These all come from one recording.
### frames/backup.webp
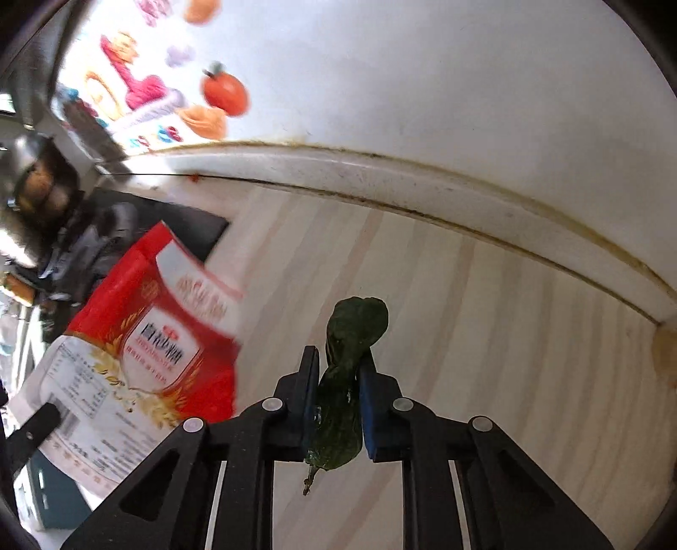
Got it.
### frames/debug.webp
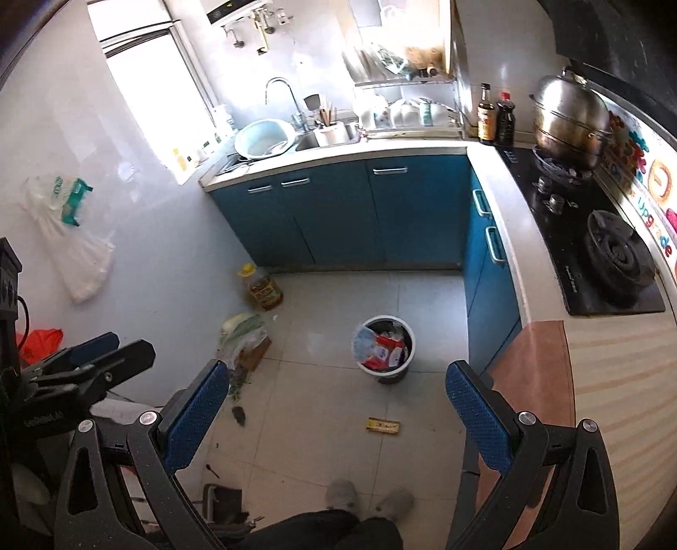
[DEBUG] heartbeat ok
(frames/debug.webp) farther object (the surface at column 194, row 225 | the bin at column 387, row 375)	the surface at column 194, row 225
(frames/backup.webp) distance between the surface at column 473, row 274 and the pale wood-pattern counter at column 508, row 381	8.4 centimetres
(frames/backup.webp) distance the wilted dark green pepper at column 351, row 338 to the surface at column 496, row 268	14.2 centimetres
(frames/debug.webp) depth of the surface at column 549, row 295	39.7 centimetres
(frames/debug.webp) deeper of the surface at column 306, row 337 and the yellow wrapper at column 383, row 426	the surface at column 306, row 337
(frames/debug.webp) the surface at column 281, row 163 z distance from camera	104.6 centimetres
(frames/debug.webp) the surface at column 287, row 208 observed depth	121.8 centimetres
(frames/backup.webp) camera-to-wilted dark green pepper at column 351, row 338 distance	10.8 centimetres
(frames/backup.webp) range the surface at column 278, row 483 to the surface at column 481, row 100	27.4 centimetres
